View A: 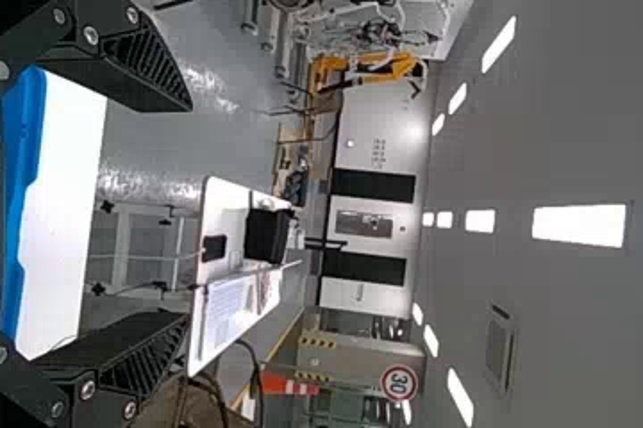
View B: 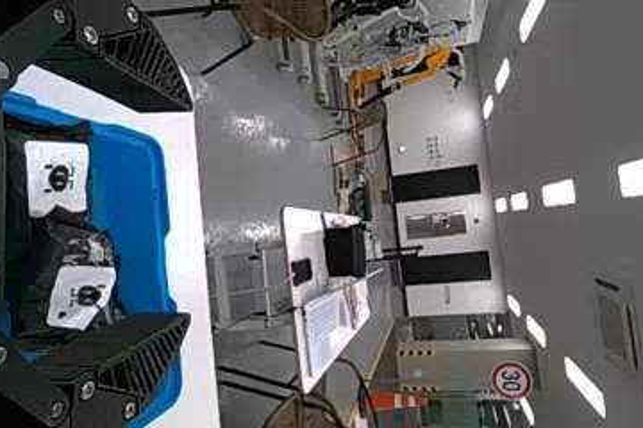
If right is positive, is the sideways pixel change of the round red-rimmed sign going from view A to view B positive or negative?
positive

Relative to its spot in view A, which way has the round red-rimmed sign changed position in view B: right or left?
right

